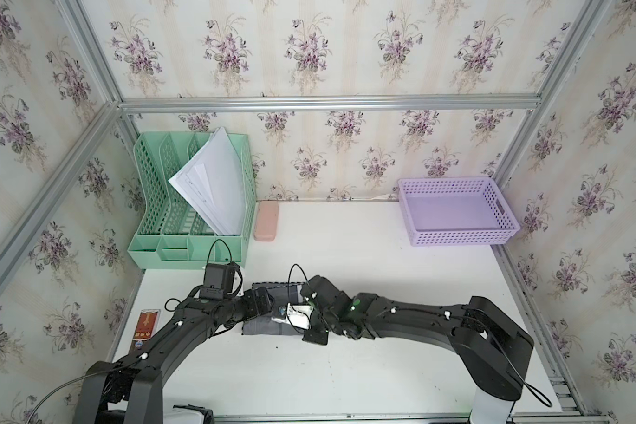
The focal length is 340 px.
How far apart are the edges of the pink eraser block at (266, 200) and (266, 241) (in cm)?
17.9
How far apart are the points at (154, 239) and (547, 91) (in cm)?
119.5
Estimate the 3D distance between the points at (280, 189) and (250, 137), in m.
0.22
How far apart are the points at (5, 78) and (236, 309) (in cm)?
62.5
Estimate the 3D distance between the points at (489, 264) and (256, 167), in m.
0.83
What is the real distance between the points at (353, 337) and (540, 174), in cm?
79.6
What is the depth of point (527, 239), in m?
1.08
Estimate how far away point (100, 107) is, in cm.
90.7
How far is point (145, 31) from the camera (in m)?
0.84
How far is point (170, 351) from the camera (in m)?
0.50
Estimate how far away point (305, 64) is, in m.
0.92
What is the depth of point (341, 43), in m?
0.88
